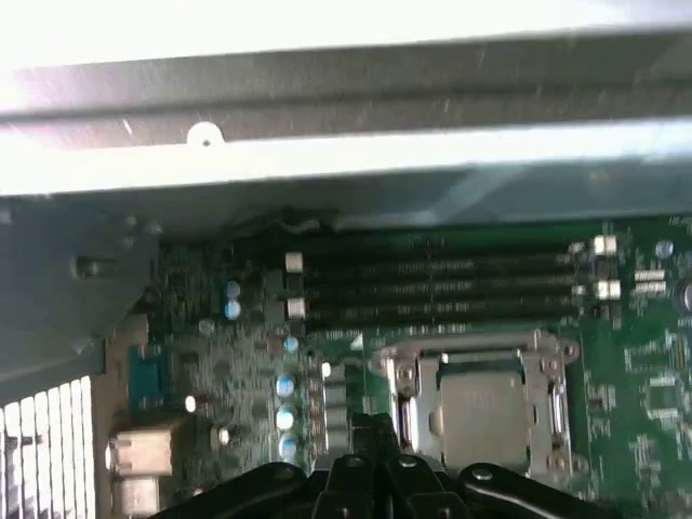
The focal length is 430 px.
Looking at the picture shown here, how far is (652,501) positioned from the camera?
8.05 inches

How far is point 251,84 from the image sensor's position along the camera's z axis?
0.197 ft

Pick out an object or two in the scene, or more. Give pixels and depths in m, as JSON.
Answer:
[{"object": "cpu cover", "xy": [541, 350], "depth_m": 0.204}, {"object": "case wall", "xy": [325, 162], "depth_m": 0.061}]

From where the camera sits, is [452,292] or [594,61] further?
[452,292]

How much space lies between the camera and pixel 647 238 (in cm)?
21.2

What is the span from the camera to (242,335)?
0.679 ft

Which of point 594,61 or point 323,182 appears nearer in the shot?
point 594,61

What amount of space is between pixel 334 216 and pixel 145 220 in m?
0.078

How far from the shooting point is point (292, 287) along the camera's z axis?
0.618ft

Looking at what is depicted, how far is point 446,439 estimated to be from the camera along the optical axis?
19.8 centimetres

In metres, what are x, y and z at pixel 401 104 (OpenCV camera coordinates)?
(0.008, -0.023, 0.061)

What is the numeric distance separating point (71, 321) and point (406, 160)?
11.5 cm

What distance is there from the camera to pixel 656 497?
8.06 inches

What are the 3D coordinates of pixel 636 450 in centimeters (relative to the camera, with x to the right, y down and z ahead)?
(14.1, 9.0, 20.6)

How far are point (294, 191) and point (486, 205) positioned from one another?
7.8 cm

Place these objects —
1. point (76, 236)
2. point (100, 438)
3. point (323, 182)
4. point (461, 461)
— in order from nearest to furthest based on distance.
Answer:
point (76, 236)
point (323, 182)
point (100, 438)
point (461, 461)

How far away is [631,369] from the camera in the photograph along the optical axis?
208 millimetres

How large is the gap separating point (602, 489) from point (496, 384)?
76mm
